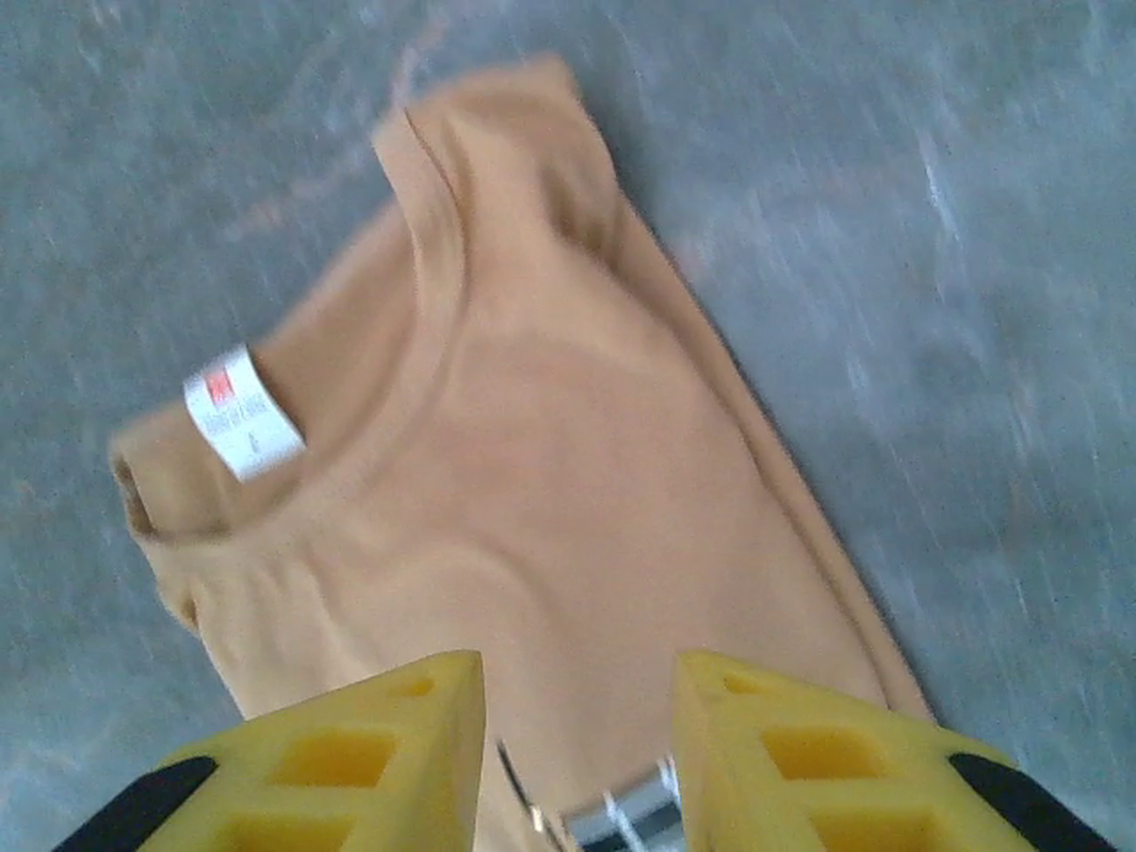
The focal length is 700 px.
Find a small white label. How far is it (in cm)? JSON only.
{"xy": [235, 412], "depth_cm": 21.3}
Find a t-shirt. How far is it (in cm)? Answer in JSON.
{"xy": [545, 480], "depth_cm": 19.1}
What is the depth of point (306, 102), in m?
0.239
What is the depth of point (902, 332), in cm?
15.9
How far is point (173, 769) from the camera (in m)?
0.062
